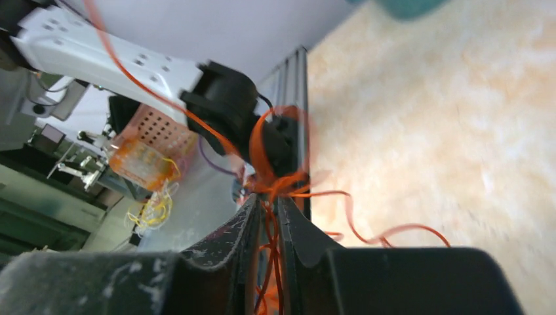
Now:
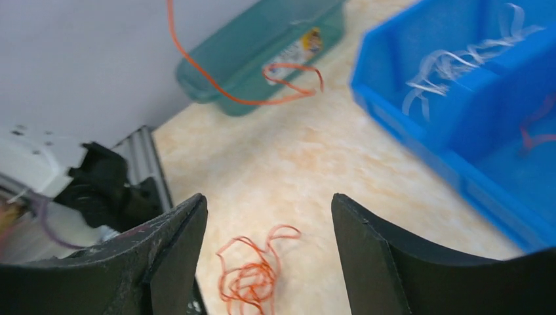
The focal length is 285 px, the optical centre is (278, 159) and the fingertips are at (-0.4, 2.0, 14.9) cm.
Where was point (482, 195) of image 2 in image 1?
out of view
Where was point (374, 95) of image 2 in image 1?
out of view
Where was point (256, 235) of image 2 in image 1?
[399, 205]
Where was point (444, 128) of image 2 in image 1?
out of view
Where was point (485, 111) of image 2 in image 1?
out of view
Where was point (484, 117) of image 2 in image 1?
out of view
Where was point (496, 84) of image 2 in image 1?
out of view
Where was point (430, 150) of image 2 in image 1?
out of view
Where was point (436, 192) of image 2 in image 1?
out of view
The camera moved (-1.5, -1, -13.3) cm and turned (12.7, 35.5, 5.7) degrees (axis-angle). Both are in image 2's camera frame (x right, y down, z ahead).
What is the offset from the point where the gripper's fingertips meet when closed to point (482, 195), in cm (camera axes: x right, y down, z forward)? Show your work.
In image 1: out of view, so can't triangulate
Depth ≈ 24.2 cm
Right of the camera ≈ 17.6 cm
Down from the camera ≈ 3.1 cm
Offset = (right, down, depth) - fingertips = (17.6, 3.1, 24.2) - (-0.4, 2.0, 14.9) = (18.0, 1.1, 9.3) cm
Is that point where the fingertips would close? no
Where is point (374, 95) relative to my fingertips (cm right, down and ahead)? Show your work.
In image 1: out of view, so can't triangulate
Depth ≈ 35.6 cm
Right of the camera = (x - centre x) * depth / focal length = (374 - 278) * 35.6 / 285 = 12.0 cm
Down from the camera = (y - centre y) * depth / focal length = (95 - 159) * 35.6 / 285 = -8.0 cm
Offset = (right, down, depth) - fingertips = (12.0, -8.0, 35.6) - (-0.4, 2.0, 14.9) = (12.4, -10.0, 20.7) cm
Is that point where the fingertips would close? no
